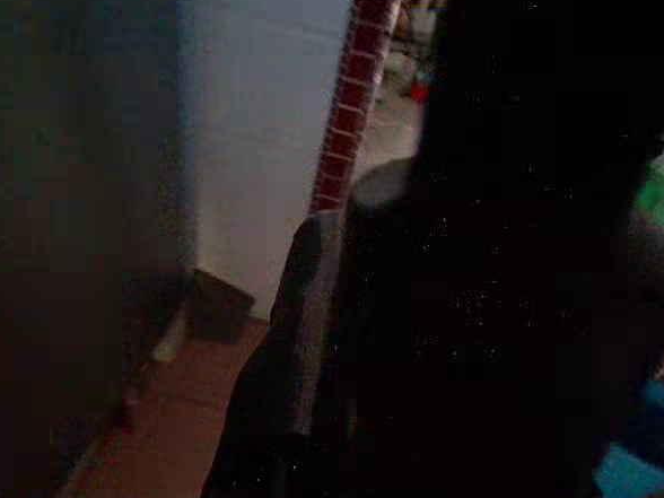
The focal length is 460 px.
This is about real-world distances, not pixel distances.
Q1. What's the straight distance from the spot at pixel [331, 58] over to the spot at pixel [162, 334]? Roughly is fine. Use a full sentence.
A1. A straight line from the spot at pixel [331, 58] to the spot at pixel [162, 334] would be 713 mm long.

Q2. i need the depth for the spot at pixel [331, 58]
Roughly is fine. Use a full sentence.
A2. The range from the camera to the spot at pixel [331, 58] is 812 mm.

Q3. Where along the depth axis is the spot at pixel [300, 141], counting from the camera? Roughly is fine. Use a full sentence.
A3. The estimated depth of the spot at pixel [300, 141] from the camera is 903 mm.

Q4. The spot at pixel [281, 306] is how far from the camera? Roughly is fine. Use a full sentence.
A4. The depth of the spot at pixel [281, 306] is 77 mm.

Q5. Of the spot at pixel [162, 334] and the spot at pixel [304, 54], which is a longer way from the camera? Use a full sentence.
A5. Of the spot at pixel [162, 334] and the spot at pixel [304, 54], the more distant from the viewpoint is the spot at pixel [162, 334].

Q6. What depth would a depth sensor at the camera report for the spot at pixel [265, 142]? Roughly is fine. Use a full sentence.
A6. From where the picture was taken, the spot at pixel [265, 142] is about 913 mm away.

Q7. I want to know how far the spot at pixel [151, 474] is from the camera. Roughly is fine. Use a full sentence.
A7. The image puts the spot at pixel [151, 474] at a depth of 844 mm.

